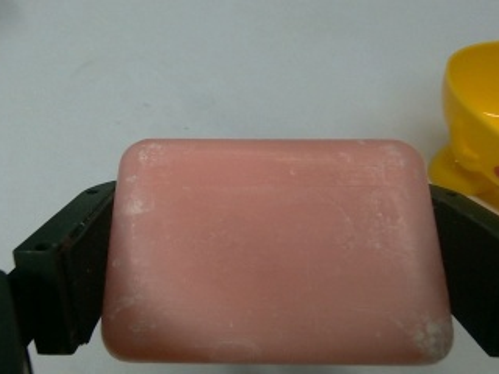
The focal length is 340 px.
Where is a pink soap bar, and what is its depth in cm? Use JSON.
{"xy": [276, 267], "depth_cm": 7.2}
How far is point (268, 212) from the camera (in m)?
0.076
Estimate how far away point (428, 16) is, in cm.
25.5
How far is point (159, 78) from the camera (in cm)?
24.4
